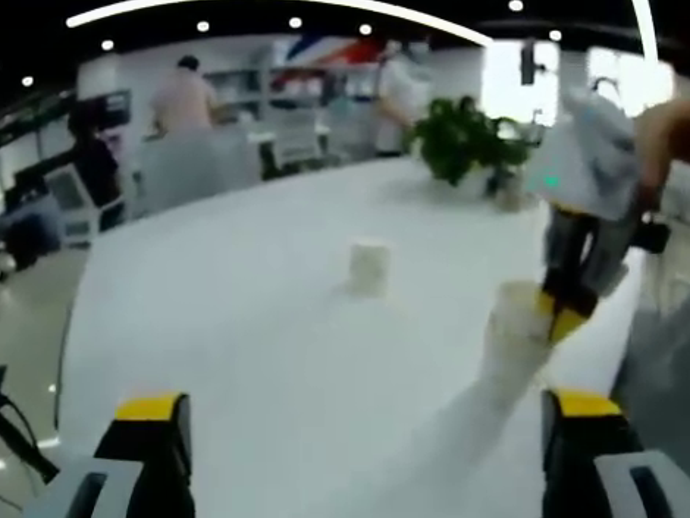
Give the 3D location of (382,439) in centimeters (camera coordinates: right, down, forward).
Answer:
(3.5, 17.6, 26.7)

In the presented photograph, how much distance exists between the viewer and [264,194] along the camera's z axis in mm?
1013

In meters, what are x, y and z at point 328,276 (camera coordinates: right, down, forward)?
(-0.029, 0.030, 0.539)

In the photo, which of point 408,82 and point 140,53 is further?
point 140,53

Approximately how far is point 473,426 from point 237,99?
5351 mm

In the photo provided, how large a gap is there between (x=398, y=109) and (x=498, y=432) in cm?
160.5

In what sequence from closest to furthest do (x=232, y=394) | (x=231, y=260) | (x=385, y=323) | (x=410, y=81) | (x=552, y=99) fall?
1. (x=232, y=394)
2. (x=385, y=323)
3. (x=231, y=260)
4. (x=410, y=81)
5. (x=552, y=99)

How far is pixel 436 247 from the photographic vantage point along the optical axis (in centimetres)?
61.7

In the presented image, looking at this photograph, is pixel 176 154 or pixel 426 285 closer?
pixel 426 285

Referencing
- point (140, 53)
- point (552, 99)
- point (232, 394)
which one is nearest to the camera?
point (232, 394)

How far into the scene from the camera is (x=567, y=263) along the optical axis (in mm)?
202

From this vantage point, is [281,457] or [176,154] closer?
[281,457]

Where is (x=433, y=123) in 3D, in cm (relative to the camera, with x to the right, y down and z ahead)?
(24.3, -37.5, 78.5)

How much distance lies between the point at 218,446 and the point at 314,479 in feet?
0.347

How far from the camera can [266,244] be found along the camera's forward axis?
26.31 inches

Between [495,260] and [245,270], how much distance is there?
47.9 centimetres

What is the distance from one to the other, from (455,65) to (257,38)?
13.104ft

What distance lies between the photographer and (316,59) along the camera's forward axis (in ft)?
16.059

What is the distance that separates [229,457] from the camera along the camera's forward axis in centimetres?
24.8

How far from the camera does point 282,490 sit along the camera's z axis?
219mm

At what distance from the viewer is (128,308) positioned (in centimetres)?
46.5

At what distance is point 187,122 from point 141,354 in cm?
207.7

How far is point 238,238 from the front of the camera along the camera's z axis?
0.705 m
